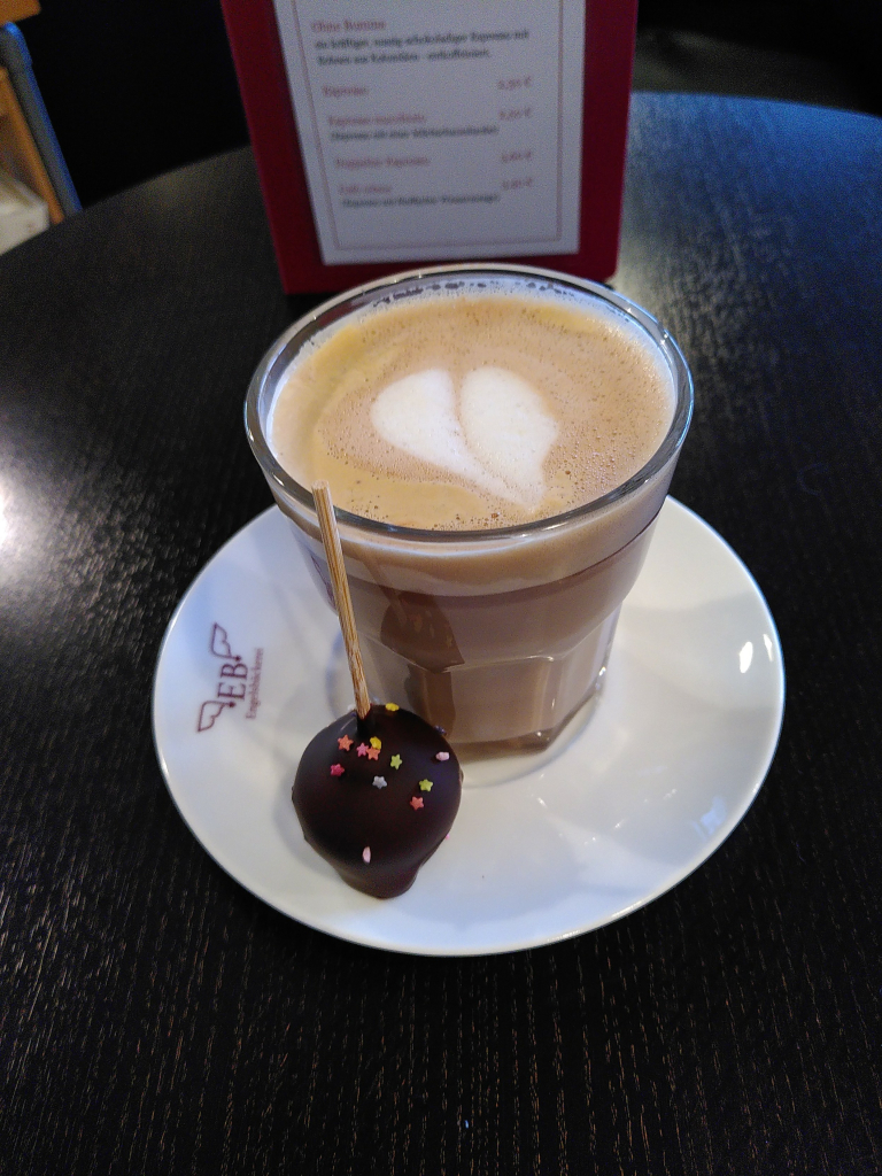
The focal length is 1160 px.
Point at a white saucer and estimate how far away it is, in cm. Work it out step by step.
Pixel: (520, 824)
Opposite edges: (157, 752), (774, 748)
Span in pixels = sqrt((774 - 157)^2 + (752 - 748)^2) = 617 px
Real span ≈ 14.1 cm
Depth = focal length * real span / span in pixels = 1160 * 14.1 / 617 = 26.5 cm
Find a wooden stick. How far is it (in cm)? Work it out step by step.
Pixel: (341, 595)
Opposite edges: (320, 482), (364, 718)
Span in pixels = sqrt((364 - 320)^2 + (718 - 482)^2) = 240 px
Real span ≈ 4.6 cm
Depth = focal length * real span / span in pixels = 1160 * 4.6 / 240 = 22.2 cm
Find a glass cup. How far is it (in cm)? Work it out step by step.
Pixel: (482, 585)
Opposite edges: (423, 271), (525, 747)
Span in pixels = sqrt((525 - 423)^2 + (747 - 271)^2) = 487 px
Real span ≈ 10.6 cm
Depth = focal length * real span / span in pixels = 1160 * 10.6 / 487 = 25.2 cm
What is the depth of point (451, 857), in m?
0.252
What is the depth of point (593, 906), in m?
0.236
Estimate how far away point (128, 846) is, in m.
0.262
